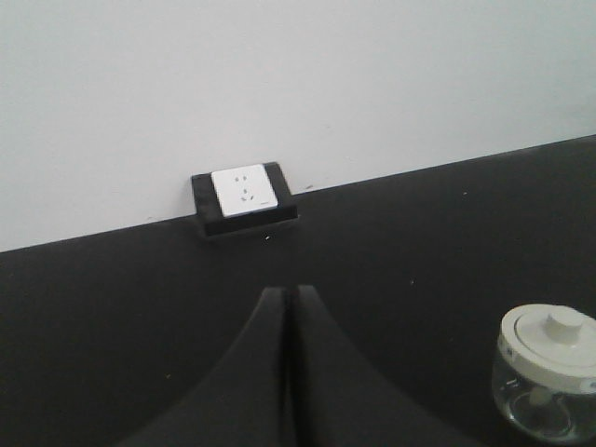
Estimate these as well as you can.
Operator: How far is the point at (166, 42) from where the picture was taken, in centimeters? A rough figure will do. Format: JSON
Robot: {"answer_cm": 65}
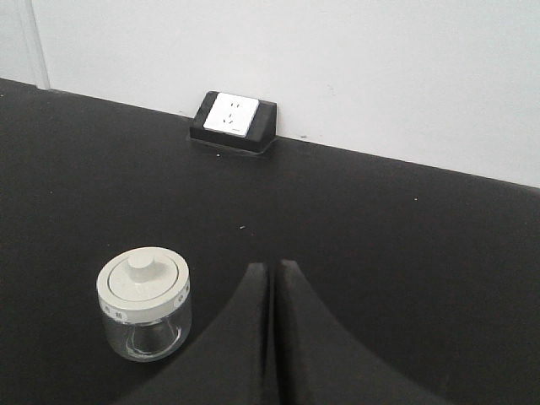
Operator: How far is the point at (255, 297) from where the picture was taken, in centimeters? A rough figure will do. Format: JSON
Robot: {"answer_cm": 9}
